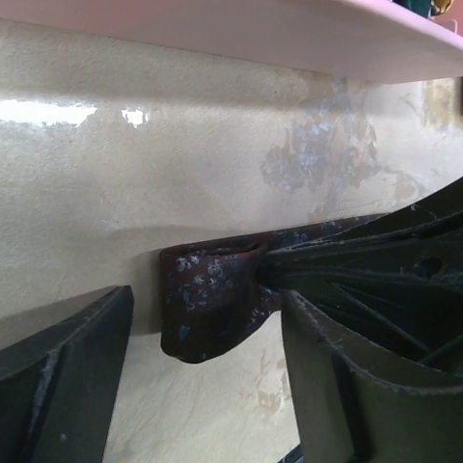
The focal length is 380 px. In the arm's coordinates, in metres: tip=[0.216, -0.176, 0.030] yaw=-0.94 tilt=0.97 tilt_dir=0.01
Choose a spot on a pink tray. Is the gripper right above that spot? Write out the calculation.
Pink tray: at (372, 40)
Going straight down, the gripper lands at: (205, 296)
Gap right in the picture ≈ 0.042 m
Gap up in the picture ≈ 0.095 m
Picture right, in the arm's axes = (cos(yaw), sin(yaw)) = (cos(-0.94), sin(-0.94)) = (0.590, -0.808)
Picture up, in the arm's axes = (-sin(yaw), cos(yaw)) = (0.808, 0.590)
Move = gap right × picture right + gap up × picture up = 0.042 × (0.590, -0.808) + 0.095 × (0.808, 0.590) = (0.102, 0.022) m
New position = tip + move = (0.216, -0.176) + (0.102, 0.022) = (0.318, -0.154) m
Length of the move = √(0.102² + 0.022²) = 0.104 m
Lined up (within 0.02 m)? 0.104 ≥ 0.02, so no
